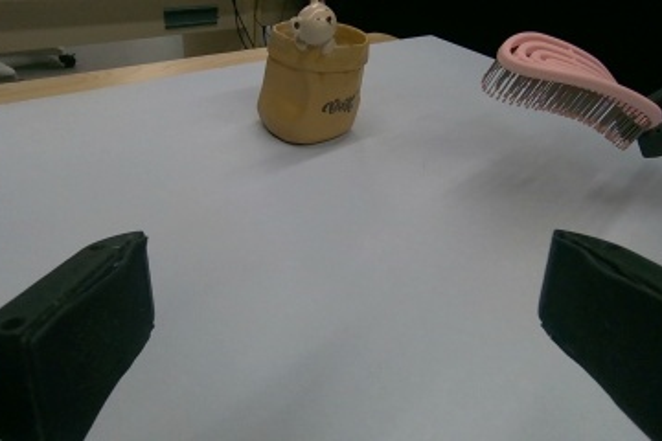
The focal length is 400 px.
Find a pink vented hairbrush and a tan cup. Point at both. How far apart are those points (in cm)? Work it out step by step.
Pink vented hairbrush: pixel (545, 76), depth ≈ 24.7 cm
Tan cup: pixel (309, 90), depth ≈ 29.3 cm
Gap across the image ≈ 14.6 cm
Depth gap = 29.3 − 24.7 = 4.6 cm
Straight-line distance = √(gap across the image² + depth gap²) = √(14.6² + 4.6²) = 15.3 cm
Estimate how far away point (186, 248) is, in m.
0.220
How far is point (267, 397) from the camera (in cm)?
16.1
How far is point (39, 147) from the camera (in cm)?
27.9
